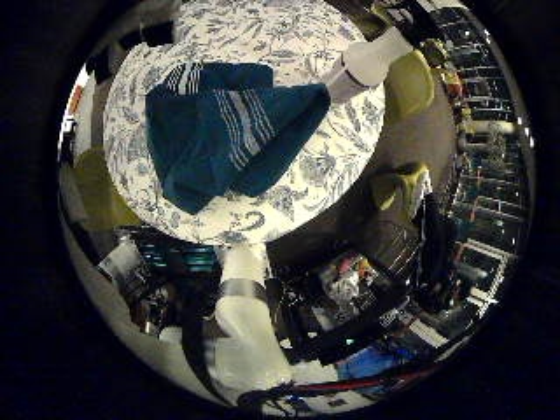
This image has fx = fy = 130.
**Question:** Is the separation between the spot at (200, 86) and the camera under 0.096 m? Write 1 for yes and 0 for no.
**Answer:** 0

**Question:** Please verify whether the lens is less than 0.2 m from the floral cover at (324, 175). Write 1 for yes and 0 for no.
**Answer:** 0

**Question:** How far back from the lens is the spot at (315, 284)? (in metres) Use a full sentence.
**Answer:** The distance from the camera to the spot at (315, 284) comes out to 1.008 m.

